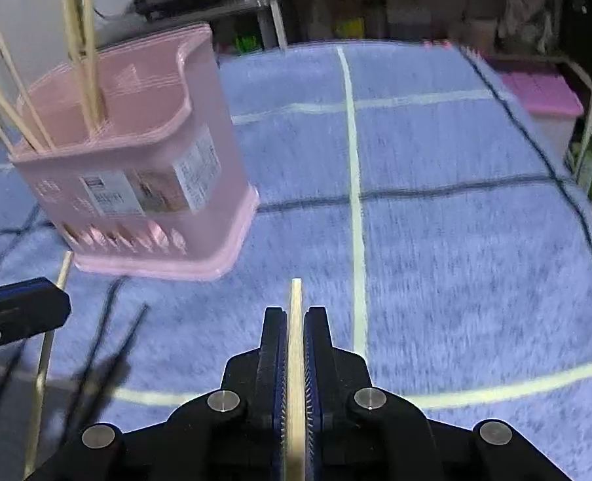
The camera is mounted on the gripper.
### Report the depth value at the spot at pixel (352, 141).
34.7 cm

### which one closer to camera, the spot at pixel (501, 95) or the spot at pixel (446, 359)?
the spot at pixel (446, 359)

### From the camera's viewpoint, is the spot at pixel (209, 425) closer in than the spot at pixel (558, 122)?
yes

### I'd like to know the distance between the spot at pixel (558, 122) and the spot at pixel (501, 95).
94.0 cm

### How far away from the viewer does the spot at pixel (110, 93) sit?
22.7 cm

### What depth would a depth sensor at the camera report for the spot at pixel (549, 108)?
102.7 cm

